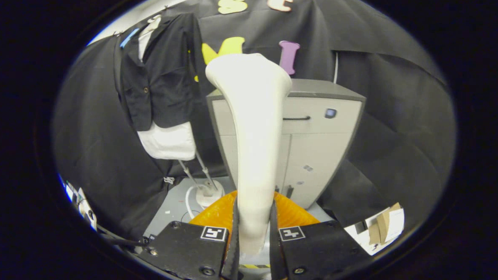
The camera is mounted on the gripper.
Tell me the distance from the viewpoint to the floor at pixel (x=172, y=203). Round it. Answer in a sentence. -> Along the camera's viewing axis, the floor at pixel (x=172, y=203) is 74 centimeters out.
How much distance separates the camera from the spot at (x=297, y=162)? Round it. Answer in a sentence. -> Measured from the camera, the spot at (x=297, y=162) is 37 centimeters away.
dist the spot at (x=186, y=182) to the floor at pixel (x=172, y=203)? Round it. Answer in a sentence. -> A straight line from the spot at (x=186, y=182) to the floor at pixel (x=172, y=203) would be 26 centimeters long.
